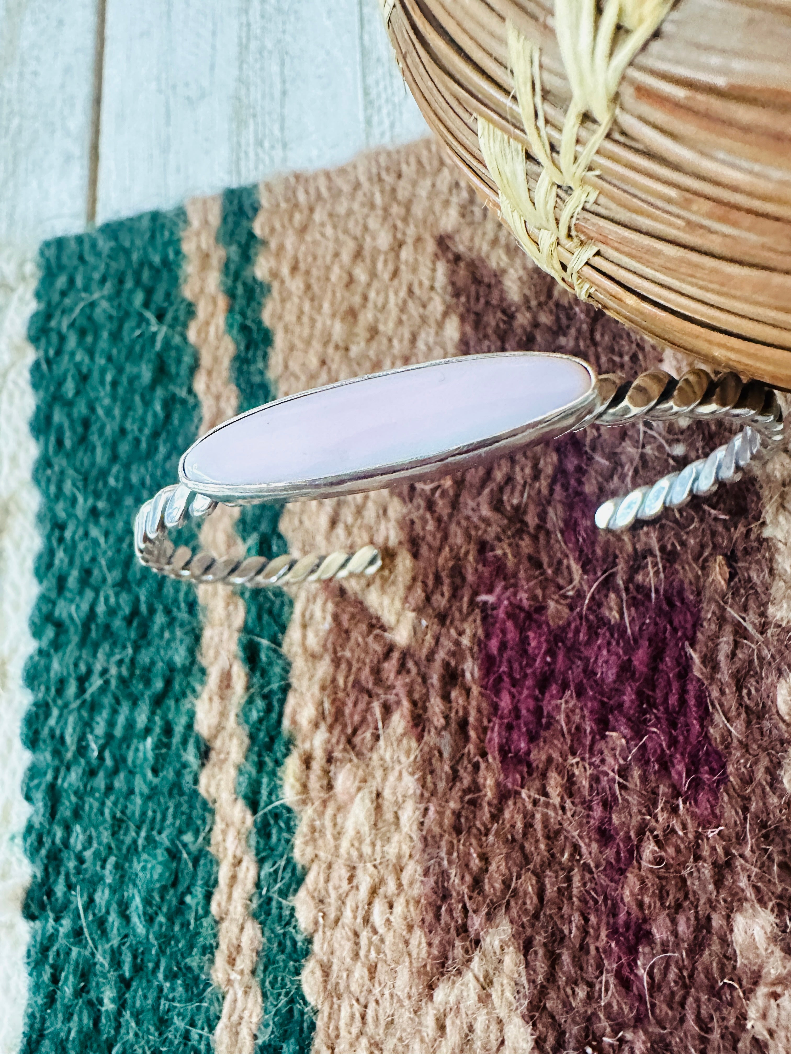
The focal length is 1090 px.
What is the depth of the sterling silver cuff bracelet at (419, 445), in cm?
9.8
